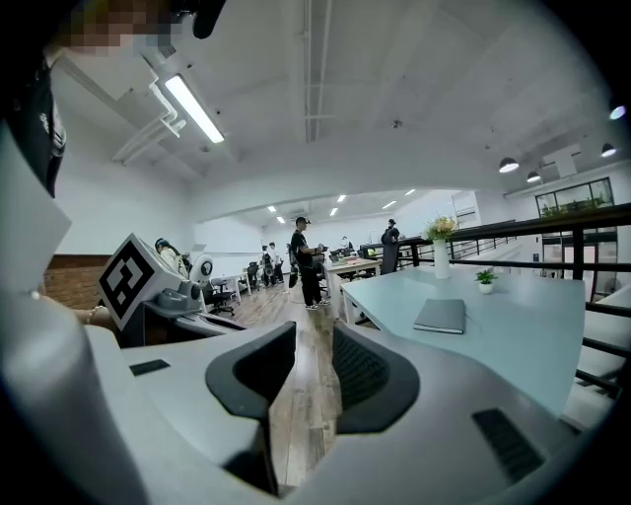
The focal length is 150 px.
How far is point column 400, row 177 from where the picture was taken? Use a full sentence.
Answer: Looking through the camera, point column 400, row 177 is about 2.78 m away.
How far is point column 364, row 179 from where the picture was taken? Use a full sentence.
Answer: Looking through the camera, point column 364, row 179 is about 2.79 m away.
How far is point column 352, row 113 from where the picture was taken? Use a full sentence.
Answer: Looking through the camera, point column 352, row 113 is about 2.18 m away.
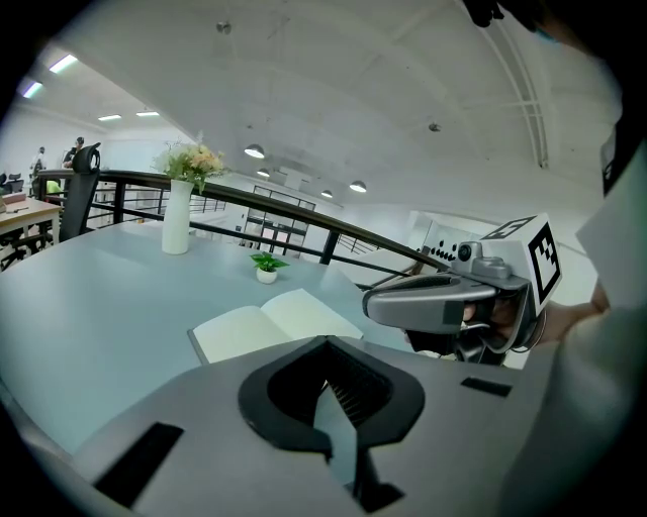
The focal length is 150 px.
How far is point column 441, row 255 from where the picture was taken? Use a full sentence.
Answer: Looking through the camera, point column 441, row 255 is about 4.25 m away.
How far is point column 294, row 226 from where the picture was taken? Use a full sentence.
Answer: Looking through the camera, point column 294, row 226 is about 5.69 m away.
How far is point column 434, row 236 from where the picture was taken? Use a full sentence.
Answer: Looking through the camera, point column 434, row 236 is about 4.37 m away.
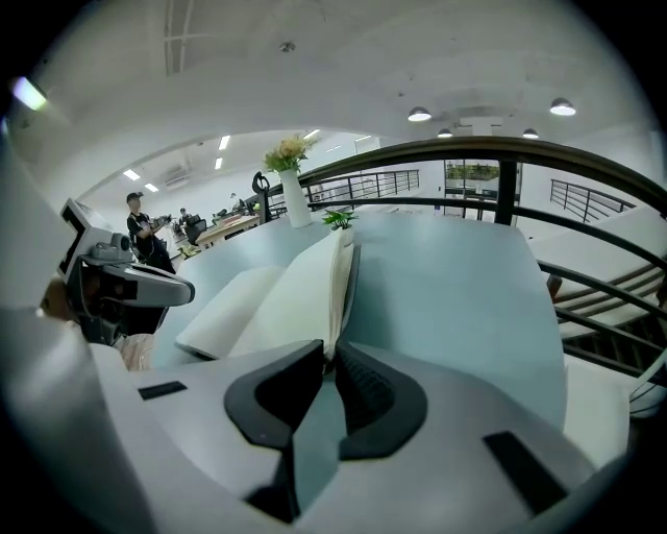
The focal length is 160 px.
How far is point column 480, row 267 from where the picture was taken? Use a full sentence.
Answer: Looking through the camera, point column 480, row 267 is about 0.21 m away.
How far is point column 381, row 245 from where the picture was taken? Use a full sentence.
Answer: Looking through the camera, point column 381, row 245 is about 0.35 m away.
How far is point column 239, row 333 from where the picture was taken? Use a full sentence.
Answer: Looking through the camera, point column 239, row 333 is about 0.17 m away.
